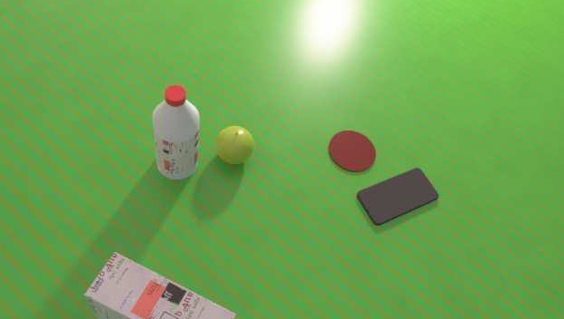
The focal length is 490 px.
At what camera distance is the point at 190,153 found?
0.785m

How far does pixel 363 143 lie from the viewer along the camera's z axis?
3.080ft

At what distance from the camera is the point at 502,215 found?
908 mm

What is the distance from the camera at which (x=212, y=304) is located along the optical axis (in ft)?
1.728

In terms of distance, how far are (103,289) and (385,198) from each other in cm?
52.3

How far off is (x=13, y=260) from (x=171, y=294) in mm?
339

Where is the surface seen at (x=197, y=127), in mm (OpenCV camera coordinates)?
(-129, -50, 750)

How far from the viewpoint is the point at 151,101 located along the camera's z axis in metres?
0.915

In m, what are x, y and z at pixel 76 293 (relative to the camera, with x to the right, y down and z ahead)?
(-0.297, 0.194, 0.713)

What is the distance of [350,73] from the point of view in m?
1.038

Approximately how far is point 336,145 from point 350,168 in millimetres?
53

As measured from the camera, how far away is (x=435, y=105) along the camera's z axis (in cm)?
102.9

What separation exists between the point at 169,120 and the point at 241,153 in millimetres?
156

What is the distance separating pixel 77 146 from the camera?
840 millimetres

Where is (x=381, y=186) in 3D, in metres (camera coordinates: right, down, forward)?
(0.183, 0.049, 0.888)

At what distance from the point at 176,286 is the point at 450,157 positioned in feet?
2.094

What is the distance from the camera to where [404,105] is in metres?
1.015
